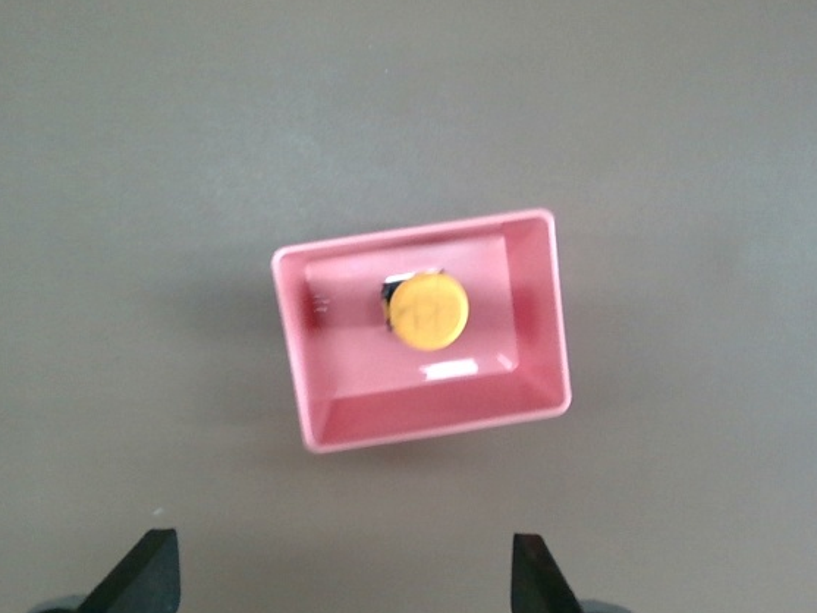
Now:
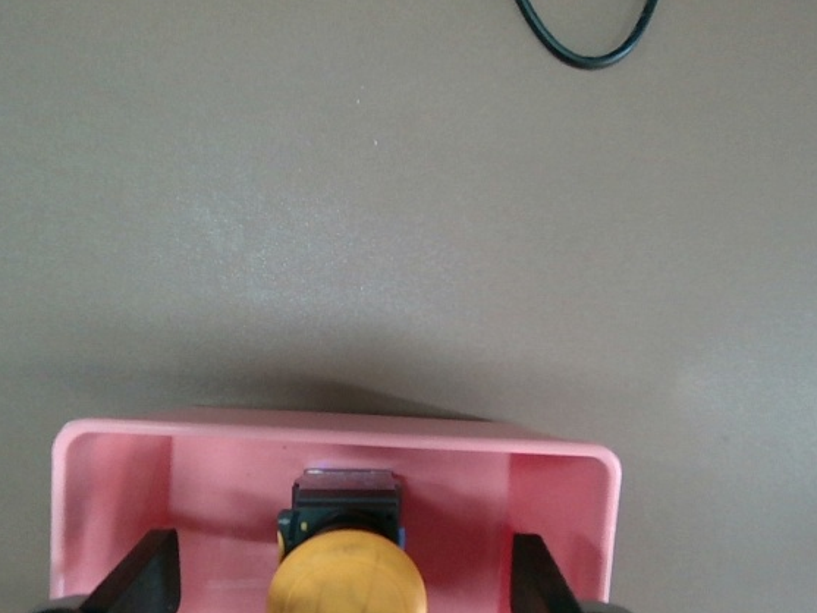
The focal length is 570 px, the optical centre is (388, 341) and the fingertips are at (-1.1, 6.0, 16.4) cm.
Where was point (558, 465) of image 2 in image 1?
[525, 240]
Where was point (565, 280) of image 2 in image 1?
[520, 131]
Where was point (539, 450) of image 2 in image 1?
[507, 219]
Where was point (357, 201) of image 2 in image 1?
[382, 110]
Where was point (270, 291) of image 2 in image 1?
[342, 178]
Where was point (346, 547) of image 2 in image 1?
[421, 279]
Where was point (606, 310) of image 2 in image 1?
[549, 145]
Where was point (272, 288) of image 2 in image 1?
[342, 176]
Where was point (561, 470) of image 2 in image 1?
[527, 241]
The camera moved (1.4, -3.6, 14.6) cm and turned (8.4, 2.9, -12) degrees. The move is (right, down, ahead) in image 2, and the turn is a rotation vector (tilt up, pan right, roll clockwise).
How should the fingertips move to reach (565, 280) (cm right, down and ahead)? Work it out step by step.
Same point in image 1: (520, 131)
Lens distortion: small
Corrected for the turn = (520, 131) rotated by (-8.4, -2.9, 12) degrees = (516, 250)
Parallax in x = 516 - 565 = -49 px
Pixels from centre = 516 - 388 = 128 px
Depth = (focal length * move right - pixels from centre * move ahead) / parallax = (570 * 1.4 - 128 * 14.6) / (-49) = (798 - 1868.8) / (-49) = -1070.8 / (-49) = 21.9 cm
Right of the camera = (x - centre x) * depth / focal length = (565 - 388) * 21.9 / 570 = 6.8 cm
Down from the camera = (y - centre y) * depth / focal length = (280 - 341) * 21.9 / 570 = -2.3 cm
Offset = (right, down, depth) - fingertips = (6.8, -2.3, 21.9) - (-1.1, 6.0, 16.4) = (7.9, -8.3, 5.5) cm
Between the fingers? no
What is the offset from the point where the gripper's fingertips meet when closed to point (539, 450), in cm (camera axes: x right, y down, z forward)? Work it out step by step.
Same point in image 1: (507, 219)
Lens distortion: small
Corrected for the turn = (507, 219) rotated by (-8.4, -2.9, 12) degrees = (489, 328)
Parallax in y = 328 - 450 = -122 px
Pixels from centre = 328 - 341 = -13 px
Depth = (focal length * move down - pixels from centre * move ahead) / parallax = (570 * (-3.6) - (-13) * 14.6) / (-122) = (-2052 - (-189.8)) / (-122) = -1862.2 / (-122) = 15.3 cm
Right of the camera = (x - centre x) * depth / focal length = (539 - 388) * 15.3 / 570 = 4.1 cm
Down from the camera = (y - centre y) * depth / focal length = (450 - 341) * 15.3 / 570 = 2.9 cm
Offset = (right, down, depth) - fingertips = (4.1, 2.9, 15.3) - (-1.1, 6.0, 16.4) = (5.2, -3.1, -1.1) cm
Between the fingers? no
